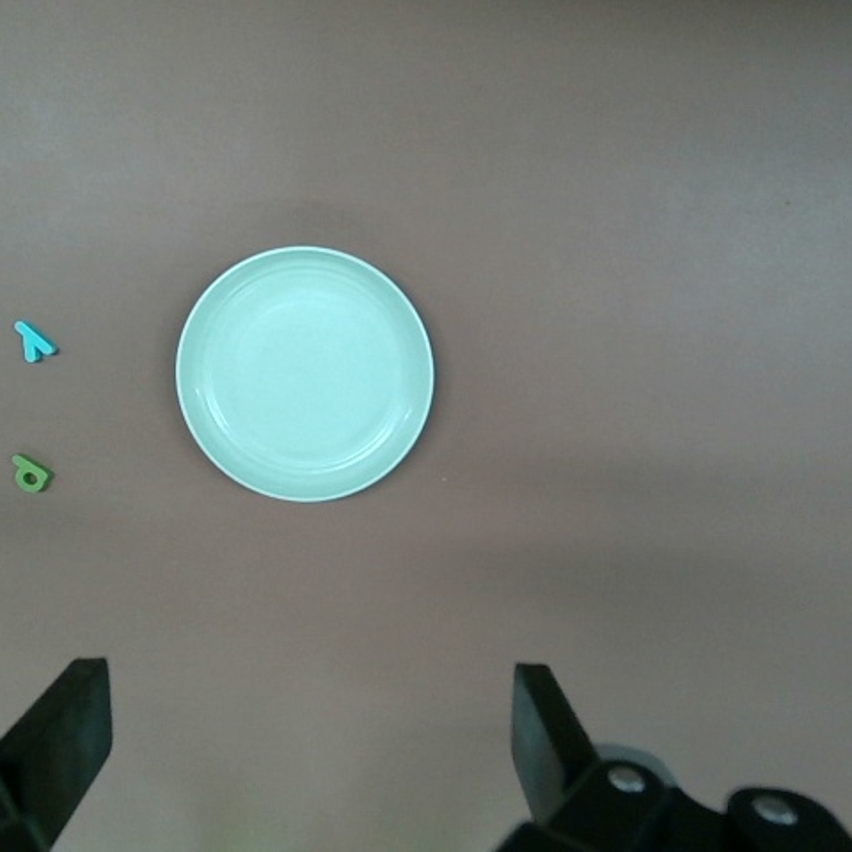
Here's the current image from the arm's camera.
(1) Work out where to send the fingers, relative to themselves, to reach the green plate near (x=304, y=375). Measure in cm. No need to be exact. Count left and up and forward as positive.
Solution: (3, 6, 40)
